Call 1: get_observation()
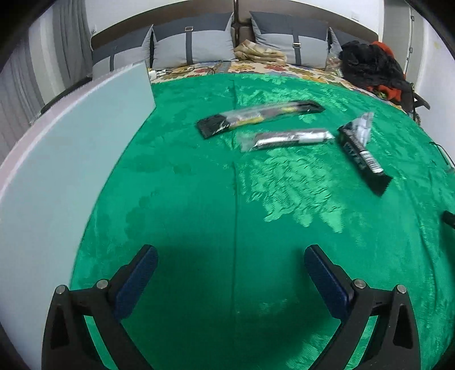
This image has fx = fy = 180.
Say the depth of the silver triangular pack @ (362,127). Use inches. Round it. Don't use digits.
Seven inches
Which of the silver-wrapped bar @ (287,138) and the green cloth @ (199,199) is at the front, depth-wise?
The green cloth
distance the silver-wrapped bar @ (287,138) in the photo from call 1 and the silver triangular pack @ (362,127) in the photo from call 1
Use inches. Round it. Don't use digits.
Five inches
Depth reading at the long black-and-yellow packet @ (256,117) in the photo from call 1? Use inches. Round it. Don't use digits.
Eight inches
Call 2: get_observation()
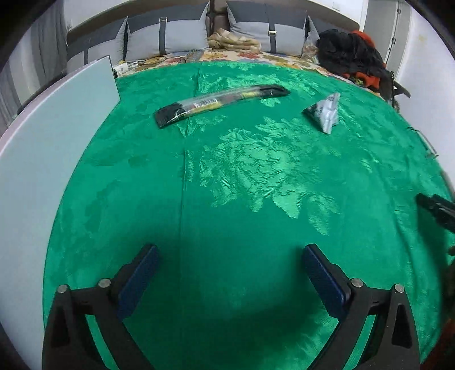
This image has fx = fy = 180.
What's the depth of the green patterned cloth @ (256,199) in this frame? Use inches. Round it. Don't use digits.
Five inches
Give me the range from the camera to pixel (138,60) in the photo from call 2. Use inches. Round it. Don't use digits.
Twenty-nine inches
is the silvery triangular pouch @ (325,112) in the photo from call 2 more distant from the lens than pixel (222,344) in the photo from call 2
Yes
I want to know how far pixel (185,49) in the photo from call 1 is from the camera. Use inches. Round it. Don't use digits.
Thirty-one inches
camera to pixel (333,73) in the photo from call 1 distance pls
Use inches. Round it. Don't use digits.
Thirty-two inches
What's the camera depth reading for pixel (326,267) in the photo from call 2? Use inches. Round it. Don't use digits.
Three inches
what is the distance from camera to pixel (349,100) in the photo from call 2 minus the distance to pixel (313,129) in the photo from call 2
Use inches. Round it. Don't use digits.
Four inches
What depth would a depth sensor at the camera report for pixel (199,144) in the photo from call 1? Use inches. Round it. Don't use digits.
Eight inches
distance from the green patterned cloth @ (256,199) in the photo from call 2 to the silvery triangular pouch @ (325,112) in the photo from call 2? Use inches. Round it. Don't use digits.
Six inches
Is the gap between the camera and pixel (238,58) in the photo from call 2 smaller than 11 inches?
No
